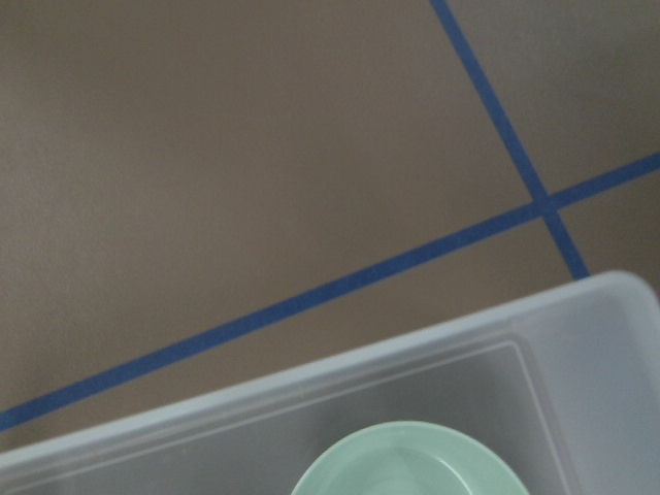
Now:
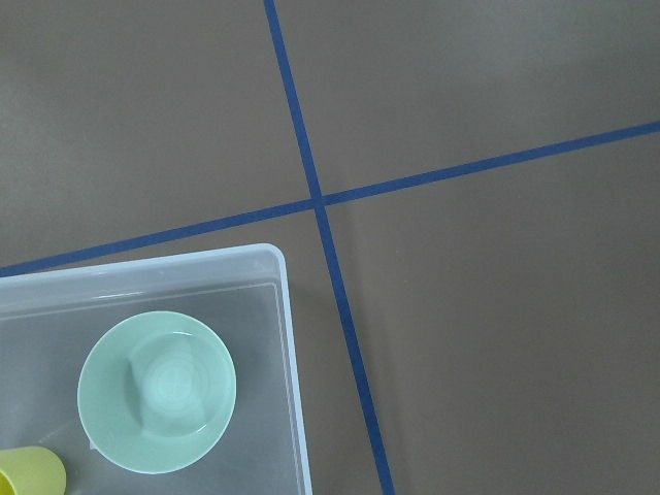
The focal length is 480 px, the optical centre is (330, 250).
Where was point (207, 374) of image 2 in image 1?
out of view
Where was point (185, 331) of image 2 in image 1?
[399, 444]
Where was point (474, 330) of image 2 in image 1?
out of view
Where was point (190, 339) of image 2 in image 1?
[406, 455]
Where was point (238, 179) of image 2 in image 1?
[418, 192]
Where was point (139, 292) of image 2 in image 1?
[310, 389]
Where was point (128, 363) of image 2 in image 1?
out of view
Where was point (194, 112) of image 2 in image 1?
[330, 107]
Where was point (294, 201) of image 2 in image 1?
[509, 211]
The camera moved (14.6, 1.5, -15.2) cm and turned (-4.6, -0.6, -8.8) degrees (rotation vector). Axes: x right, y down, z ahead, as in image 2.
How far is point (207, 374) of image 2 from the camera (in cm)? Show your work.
Same point in image 1: out of view, so can't triangulate
Depth by eye ~ 40.3 cm
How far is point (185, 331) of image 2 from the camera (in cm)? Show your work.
Same point in image 1: (399, 444)
Lens distortion: small
With the camera's turn undone = (399, 444) rotated by (4.6, 0.6, 8.8) degrees = (375, 409)
Shift in x = 375 - 185 = 190 px
Pixels from centre = 375 - 330 = 45 px
Depth = (focal length * move right - pixels from centre * move ahead) / shift = (480 * 14.6 - 45 * (-15.2)) / 190 = (7008 - (-684)) / 190 = 7692 / 190 = 40.5 cm
